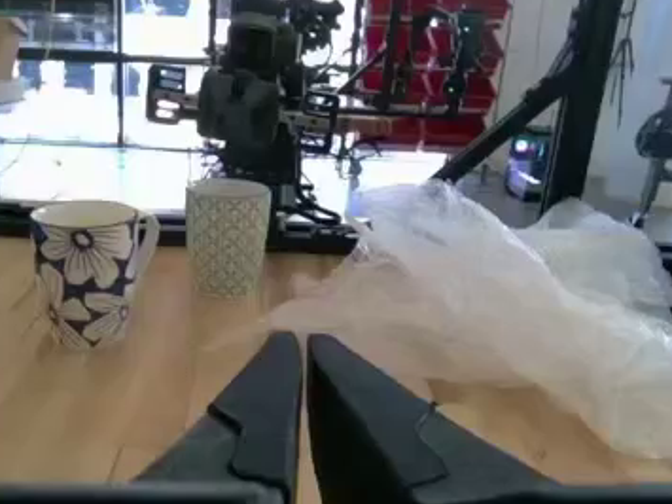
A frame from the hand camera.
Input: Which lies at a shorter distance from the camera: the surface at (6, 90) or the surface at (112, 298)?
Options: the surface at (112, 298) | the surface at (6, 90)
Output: the surface at (112, 298)
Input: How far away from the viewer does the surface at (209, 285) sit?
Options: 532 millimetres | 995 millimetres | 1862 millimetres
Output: 532 millimetres
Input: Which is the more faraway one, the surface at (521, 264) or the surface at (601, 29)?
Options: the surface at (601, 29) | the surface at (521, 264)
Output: the surface at (601, 29)
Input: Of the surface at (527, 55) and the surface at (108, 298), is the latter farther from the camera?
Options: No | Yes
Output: No
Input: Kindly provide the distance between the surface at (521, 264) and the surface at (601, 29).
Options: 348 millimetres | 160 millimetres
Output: 348 millimetres
